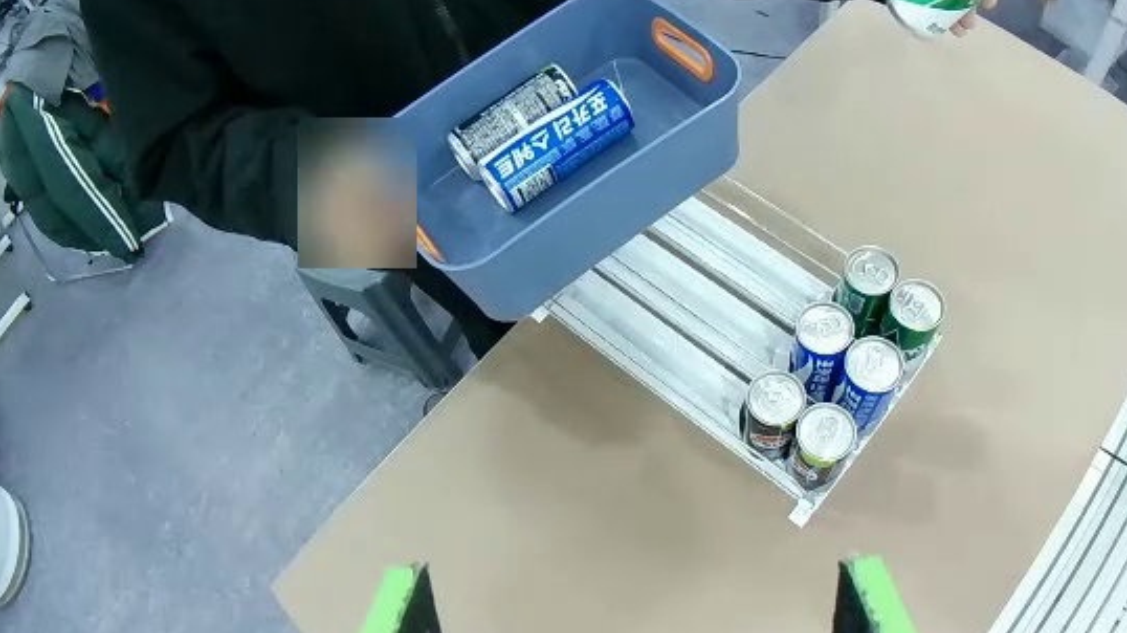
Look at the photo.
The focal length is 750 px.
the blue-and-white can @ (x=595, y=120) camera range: 60.4 cm.
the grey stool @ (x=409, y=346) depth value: 163.0 cm.
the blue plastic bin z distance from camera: 52.8 cm.
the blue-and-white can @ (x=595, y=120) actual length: 13.4 cm.
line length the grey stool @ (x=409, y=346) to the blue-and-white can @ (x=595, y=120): 114.8 cm.
